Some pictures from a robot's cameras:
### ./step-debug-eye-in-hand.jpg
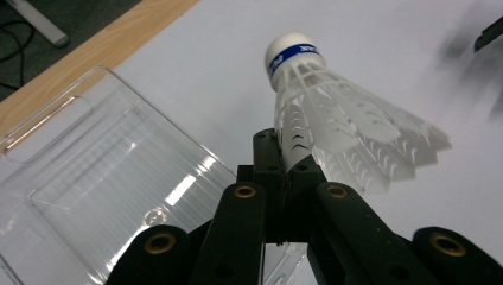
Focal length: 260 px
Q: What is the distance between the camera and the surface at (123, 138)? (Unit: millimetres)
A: 304 mm.
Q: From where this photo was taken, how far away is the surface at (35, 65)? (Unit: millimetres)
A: 1158 mm.
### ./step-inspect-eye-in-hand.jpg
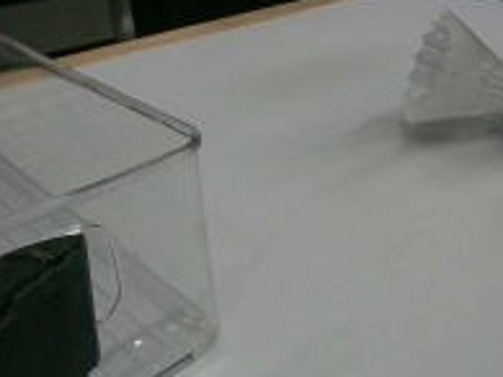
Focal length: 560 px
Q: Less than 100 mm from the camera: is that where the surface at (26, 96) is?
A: Nope.
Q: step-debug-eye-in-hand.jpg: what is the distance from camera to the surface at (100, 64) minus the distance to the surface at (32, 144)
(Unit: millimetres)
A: 70 mm.
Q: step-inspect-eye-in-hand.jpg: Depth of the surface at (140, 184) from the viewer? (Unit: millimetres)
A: 147 mm.
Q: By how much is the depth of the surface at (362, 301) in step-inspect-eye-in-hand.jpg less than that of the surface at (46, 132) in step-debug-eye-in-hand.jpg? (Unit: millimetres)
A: 93 mm.
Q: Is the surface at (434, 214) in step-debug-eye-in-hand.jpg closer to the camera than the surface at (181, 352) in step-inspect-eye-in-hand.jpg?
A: Nope.
